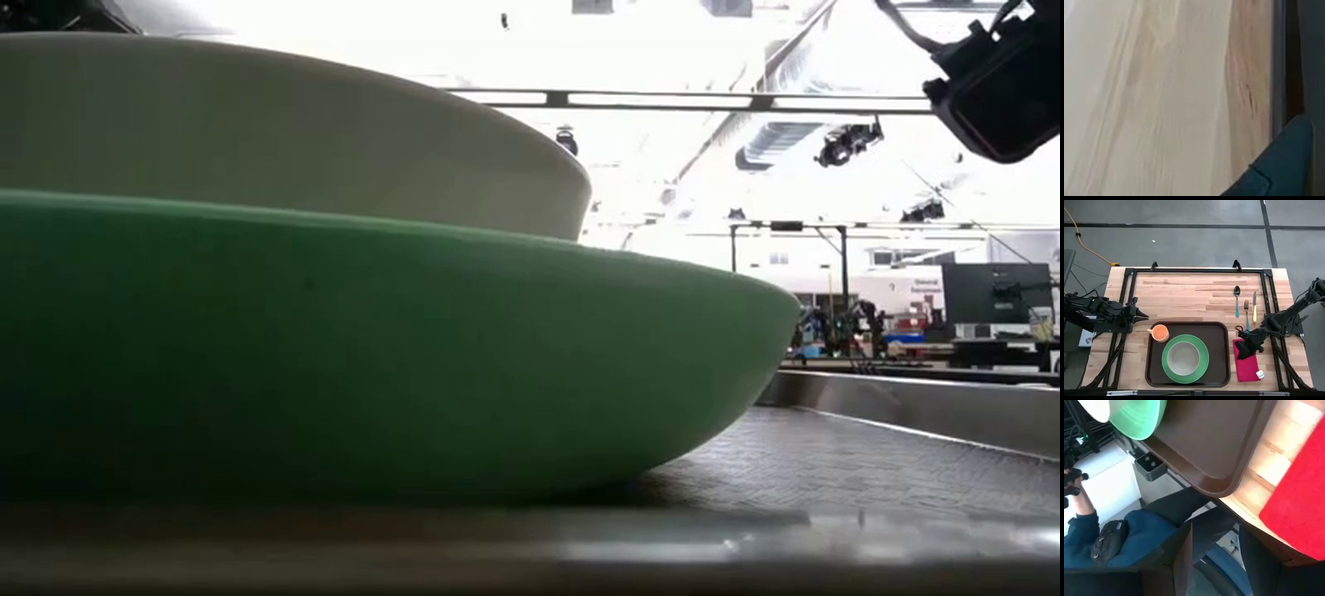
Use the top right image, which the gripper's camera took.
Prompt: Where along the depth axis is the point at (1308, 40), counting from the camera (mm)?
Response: 307

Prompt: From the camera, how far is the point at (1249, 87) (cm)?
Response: 29.6

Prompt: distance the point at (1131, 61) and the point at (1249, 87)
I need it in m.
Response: 0.094

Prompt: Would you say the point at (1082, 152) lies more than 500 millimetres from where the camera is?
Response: nope

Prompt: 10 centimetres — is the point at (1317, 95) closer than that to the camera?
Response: nope

